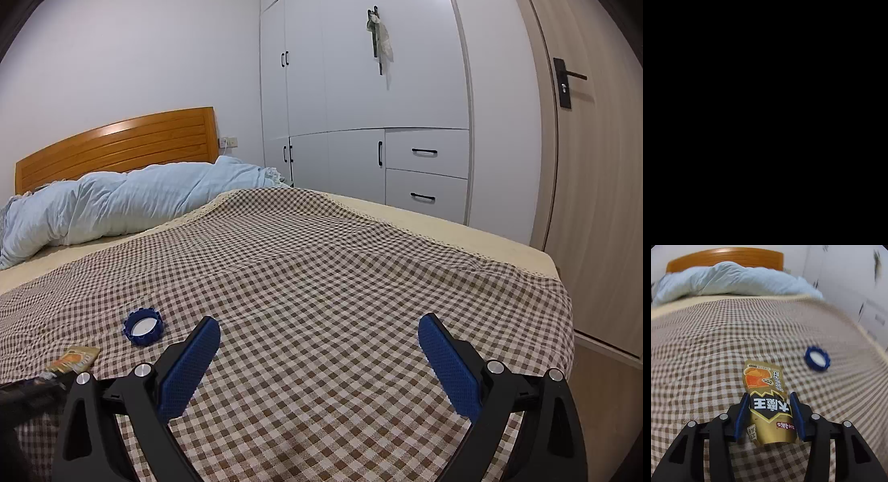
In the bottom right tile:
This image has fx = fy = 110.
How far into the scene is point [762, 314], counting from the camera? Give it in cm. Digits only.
31.4
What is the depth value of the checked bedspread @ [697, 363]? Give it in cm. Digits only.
14.4
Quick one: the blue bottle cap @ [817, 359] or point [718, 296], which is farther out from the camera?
point [718, 296]
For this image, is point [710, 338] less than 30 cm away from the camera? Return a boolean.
True
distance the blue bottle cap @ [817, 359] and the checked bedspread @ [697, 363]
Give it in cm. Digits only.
20.0
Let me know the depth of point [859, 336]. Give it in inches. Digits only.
14.8
